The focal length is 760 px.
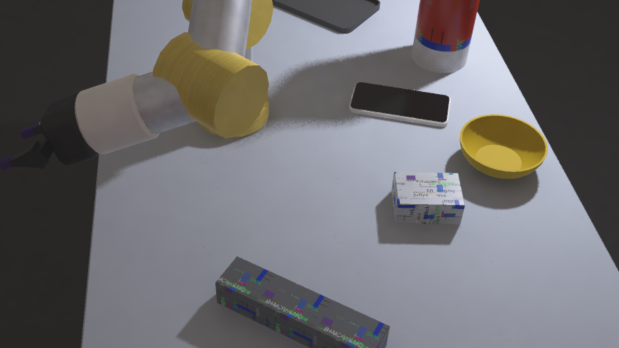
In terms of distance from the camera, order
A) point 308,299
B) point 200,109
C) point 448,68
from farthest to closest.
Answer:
1. point 448,68
2. point 308,299
3. point 200,109

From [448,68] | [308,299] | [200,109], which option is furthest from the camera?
[448,68]

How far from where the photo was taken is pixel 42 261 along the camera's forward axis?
174.1 centimetres

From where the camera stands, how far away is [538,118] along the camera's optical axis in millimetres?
2178

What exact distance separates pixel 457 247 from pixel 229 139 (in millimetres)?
348

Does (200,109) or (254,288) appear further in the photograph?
(254,288)

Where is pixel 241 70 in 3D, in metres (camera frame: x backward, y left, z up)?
(-0.719, 0.064, 0.098)

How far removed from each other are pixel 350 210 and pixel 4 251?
109.8 cm

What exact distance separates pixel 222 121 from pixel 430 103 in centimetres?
47.2

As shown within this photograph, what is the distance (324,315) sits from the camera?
80.6 centimetres

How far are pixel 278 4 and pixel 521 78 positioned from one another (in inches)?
48.08

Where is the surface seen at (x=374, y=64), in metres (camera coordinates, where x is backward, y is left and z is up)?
(-1.204, -0.103, 0.173)

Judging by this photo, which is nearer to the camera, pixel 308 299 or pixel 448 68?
pixel 308 299

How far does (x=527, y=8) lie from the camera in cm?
261.1

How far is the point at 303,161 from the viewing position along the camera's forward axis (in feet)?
3.392

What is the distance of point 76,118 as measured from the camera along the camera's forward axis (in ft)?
2.484

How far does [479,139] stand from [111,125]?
534 mm

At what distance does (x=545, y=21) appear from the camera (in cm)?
255.4

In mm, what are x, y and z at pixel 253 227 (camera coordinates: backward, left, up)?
(-943, 70, -67)

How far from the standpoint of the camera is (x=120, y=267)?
2.924ft

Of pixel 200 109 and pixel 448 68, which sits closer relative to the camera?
pixel 200 109

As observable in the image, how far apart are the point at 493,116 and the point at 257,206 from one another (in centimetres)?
35.7

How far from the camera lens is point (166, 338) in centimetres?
82.3
